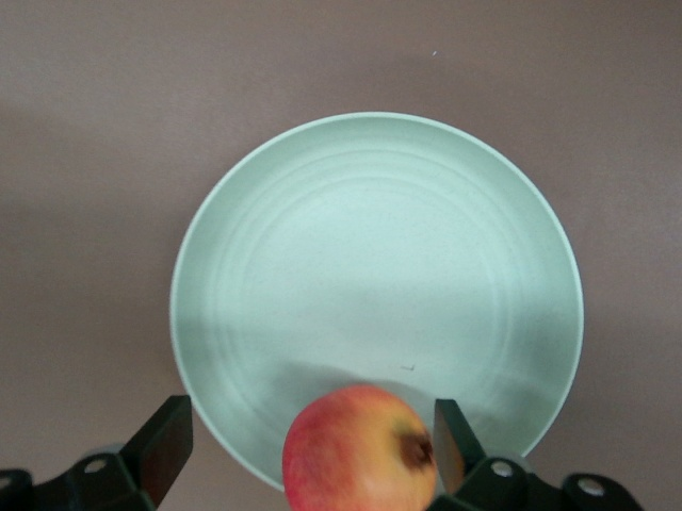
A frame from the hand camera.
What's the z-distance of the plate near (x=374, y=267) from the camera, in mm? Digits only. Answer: 245
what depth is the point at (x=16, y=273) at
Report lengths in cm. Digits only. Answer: 27.3
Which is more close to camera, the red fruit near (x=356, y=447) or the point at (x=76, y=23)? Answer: red fruit near (x=356, y=447)
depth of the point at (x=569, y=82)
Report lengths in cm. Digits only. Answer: 23.3
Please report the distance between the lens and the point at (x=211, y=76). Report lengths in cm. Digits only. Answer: 25.0
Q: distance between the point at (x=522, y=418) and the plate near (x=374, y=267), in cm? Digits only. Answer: 11.9
